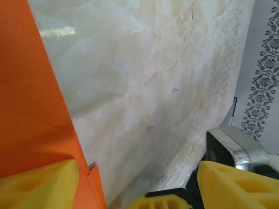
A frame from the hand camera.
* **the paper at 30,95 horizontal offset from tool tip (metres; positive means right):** -0.04
